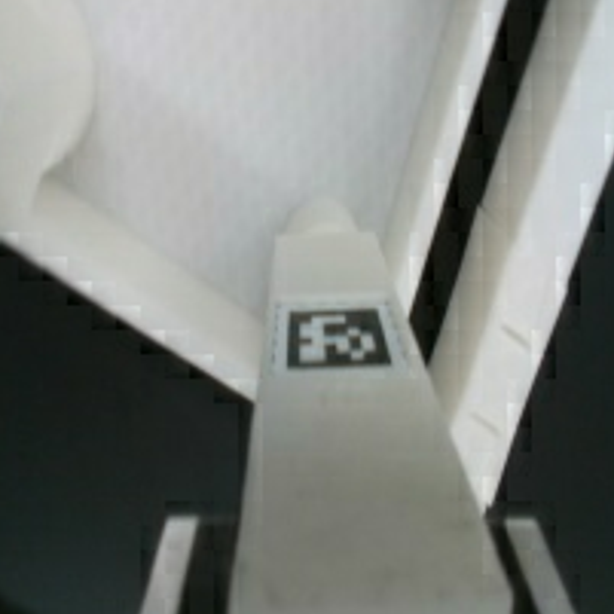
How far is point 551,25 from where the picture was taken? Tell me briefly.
0.164 meters or so.

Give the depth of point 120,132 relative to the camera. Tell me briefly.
Its depth is about 0.172 meters.

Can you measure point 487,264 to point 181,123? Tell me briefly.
0.112 meters or so.

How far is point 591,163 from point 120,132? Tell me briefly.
0.157 meters

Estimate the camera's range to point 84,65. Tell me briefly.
Maybe 0.159 meters.

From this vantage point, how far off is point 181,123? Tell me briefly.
It's roughly 0.172 meters from the lens.

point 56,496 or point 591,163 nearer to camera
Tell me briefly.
Closer: point 591,163

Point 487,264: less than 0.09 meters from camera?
nope

